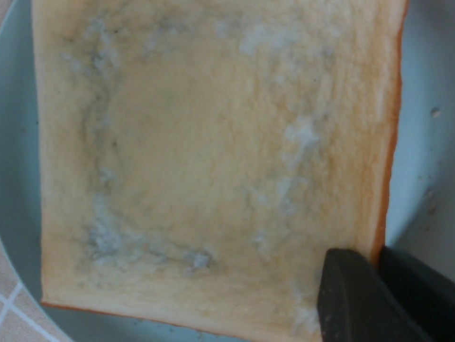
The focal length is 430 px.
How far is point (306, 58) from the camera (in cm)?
11.6
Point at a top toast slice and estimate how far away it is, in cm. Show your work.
Position in the image: (214, 156)
Edge pixels: (40, 171), (388, 171)
Size in the image = 388 - 40 = 348 px
Real size ≈ 10.9 cm
Distance = focal length × real size / size in the image = 430 × 10.9 / 348 = 13.5 cm
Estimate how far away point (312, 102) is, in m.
0.116
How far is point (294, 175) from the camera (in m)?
0.118
